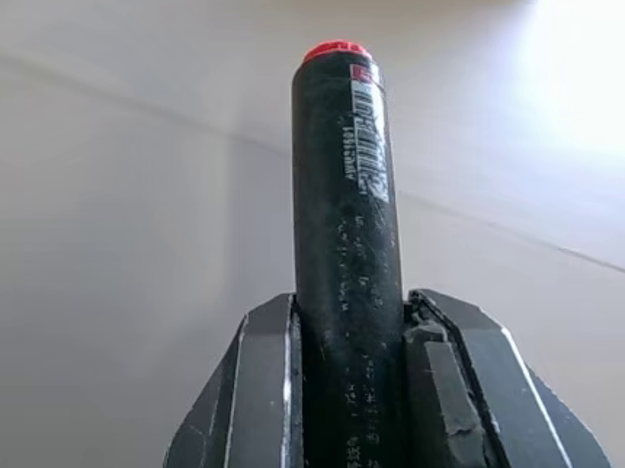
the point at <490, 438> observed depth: 0.06 m.
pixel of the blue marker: No blue marker visible.
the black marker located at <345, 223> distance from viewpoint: 0.09 m.
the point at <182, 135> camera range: 0.16 m.
